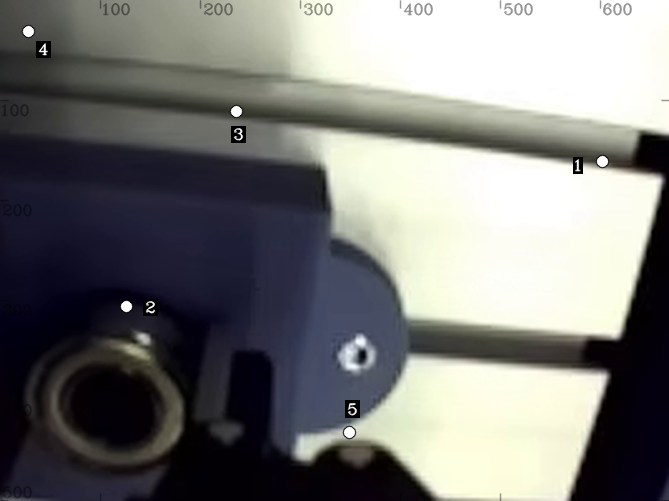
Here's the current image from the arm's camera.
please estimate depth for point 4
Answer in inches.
approximately 7 inches
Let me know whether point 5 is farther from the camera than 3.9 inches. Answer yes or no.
yes
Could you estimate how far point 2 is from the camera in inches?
approximately 7 inches
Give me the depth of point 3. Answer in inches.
approximately 8 inches
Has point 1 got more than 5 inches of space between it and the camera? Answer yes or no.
yes
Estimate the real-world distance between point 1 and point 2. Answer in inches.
approximately 4 inches
